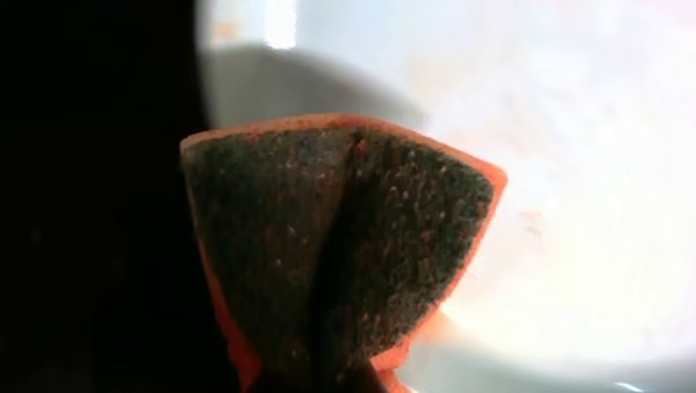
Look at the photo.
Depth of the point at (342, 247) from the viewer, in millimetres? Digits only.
83
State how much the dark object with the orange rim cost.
I can't tell what it cost from the photo.
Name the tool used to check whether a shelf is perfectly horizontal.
A spirit level
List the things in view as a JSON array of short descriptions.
["dark, textured object with an orange rim", "bright white surface", "black area on the left"]
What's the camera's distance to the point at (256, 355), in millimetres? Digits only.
79
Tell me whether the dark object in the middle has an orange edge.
Yes, its dark face is bordered by an orange edge.
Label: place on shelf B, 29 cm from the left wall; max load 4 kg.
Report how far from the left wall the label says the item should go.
The label says it should go 29 cm from the left wall.
